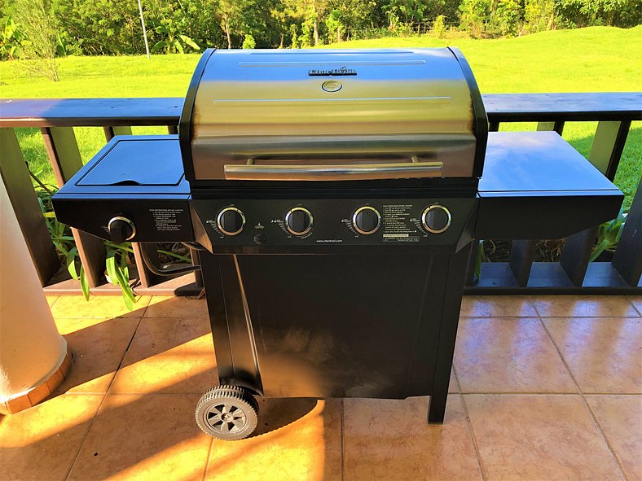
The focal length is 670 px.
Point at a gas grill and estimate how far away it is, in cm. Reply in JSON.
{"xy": [331, 215], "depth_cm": 150.5}
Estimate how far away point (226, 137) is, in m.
1.436
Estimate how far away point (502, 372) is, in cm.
221.5
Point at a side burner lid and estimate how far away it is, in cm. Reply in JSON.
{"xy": [134, 168], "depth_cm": 166.9}
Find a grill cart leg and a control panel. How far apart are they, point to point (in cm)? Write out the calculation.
Grill cart leg: pixel (447, 335), depth ≈ 177.6 cm
Control panel: pixel (334, 222), depth ≈ 151.3 cm
Offset across the image ≈ 42.1 cm
Depth offset = 177.6 − 151.3 = 26.3 cm
Distance = √(offset across the image² + depth offset²) = √(42.1² + 26.3²) = 49.6 cm
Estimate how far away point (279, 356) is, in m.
1.840
